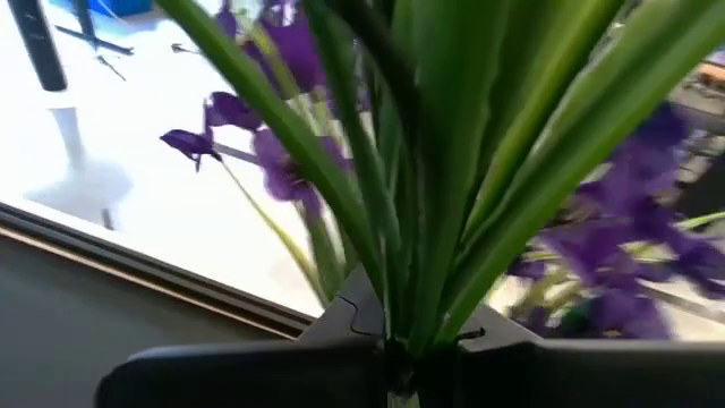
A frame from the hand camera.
In camera coordinates, point (82, 25) has a depth of 2.57 metres.
Point (18, 102) lies at roughly 1.92 metres from the camera.
Point (126, 118) sits 2.05 metres from the camera.
